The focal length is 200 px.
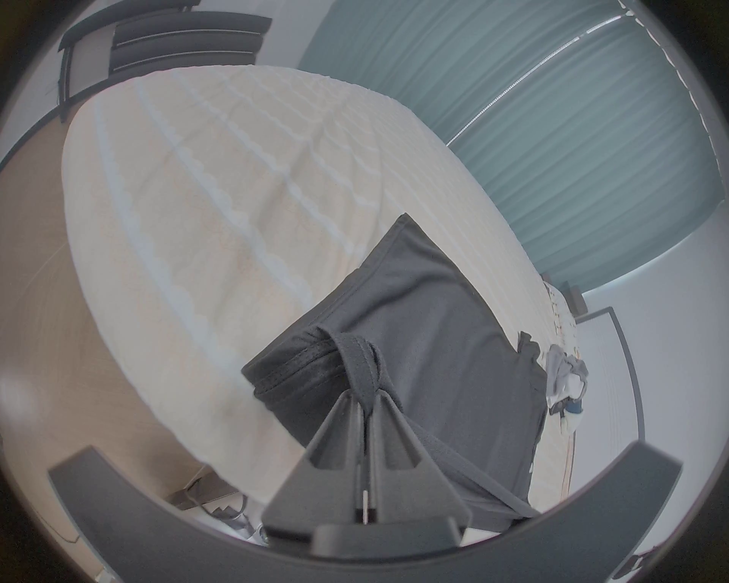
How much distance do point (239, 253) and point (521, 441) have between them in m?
0.532

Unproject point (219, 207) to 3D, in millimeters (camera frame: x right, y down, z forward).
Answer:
(-126, -74, 142)

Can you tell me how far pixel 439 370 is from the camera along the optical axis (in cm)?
21.1

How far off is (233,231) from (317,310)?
98 millimetres

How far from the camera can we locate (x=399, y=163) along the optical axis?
383 millimetres

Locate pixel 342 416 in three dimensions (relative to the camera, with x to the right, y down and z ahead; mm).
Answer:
(-8, 48, 68)

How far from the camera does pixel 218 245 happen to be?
13.3cm

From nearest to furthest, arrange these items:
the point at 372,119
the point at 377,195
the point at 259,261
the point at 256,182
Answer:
the point at 259,261
the point at 256,182
the point at 377,195
the point at 372,119

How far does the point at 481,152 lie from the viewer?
109.0 centimetres

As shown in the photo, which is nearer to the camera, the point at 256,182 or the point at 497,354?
the point at 256,182

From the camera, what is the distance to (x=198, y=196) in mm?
133

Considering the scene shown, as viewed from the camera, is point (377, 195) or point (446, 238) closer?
point (377, 195)

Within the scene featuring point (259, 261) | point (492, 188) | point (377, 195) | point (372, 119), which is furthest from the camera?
point (492, 188)

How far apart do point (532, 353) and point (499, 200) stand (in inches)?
52.71

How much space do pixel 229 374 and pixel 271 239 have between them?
11.3 centimetres

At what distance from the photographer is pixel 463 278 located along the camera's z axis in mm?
312

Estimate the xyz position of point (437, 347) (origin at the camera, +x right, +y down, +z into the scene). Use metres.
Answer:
(0.088, 0.066, 0.221)

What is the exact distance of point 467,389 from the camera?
0.223 meters

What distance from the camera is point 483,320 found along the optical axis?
1.010ft

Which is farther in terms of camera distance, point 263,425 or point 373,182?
point 373,182

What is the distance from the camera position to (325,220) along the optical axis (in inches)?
8.04

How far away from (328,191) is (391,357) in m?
0.203

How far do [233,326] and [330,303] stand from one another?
78mm
